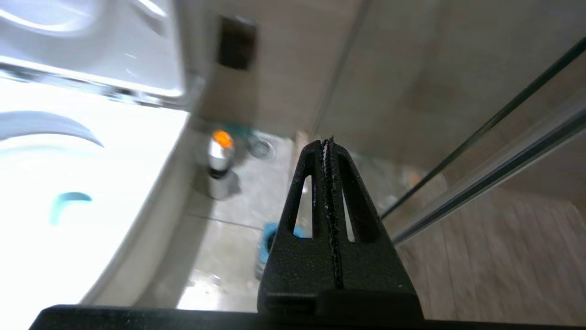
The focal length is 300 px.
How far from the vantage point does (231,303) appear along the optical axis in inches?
30.00

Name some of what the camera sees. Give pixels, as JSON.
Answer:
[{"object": "toilet brush", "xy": [270, 240]}]

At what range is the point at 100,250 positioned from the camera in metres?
0.396

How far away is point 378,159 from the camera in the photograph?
110.4 centimetres

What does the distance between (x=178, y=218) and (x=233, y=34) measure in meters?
0.517

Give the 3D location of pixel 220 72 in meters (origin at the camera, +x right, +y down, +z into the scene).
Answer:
(-0.217, -0.278, 0.869)

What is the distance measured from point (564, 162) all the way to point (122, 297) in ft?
4.673

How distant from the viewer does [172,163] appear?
51.6 cm

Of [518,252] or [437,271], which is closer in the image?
[437,271]

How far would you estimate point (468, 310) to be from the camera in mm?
863

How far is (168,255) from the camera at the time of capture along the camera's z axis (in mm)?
787

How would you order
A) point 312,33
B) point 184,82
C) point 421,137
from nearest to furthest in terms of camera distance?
point 184,82 → point 312,33 → point 421,137

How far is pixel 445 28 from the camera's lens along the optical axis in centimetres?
67.2

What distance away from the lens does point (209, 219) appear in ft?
2.828

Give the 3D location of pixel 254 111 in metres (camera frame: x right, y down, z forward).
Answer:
(-0.135, -0.184, 0.991)

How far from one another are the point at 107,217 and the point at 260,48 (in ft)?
1.772

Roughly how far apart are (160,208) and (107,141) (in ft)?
0.819
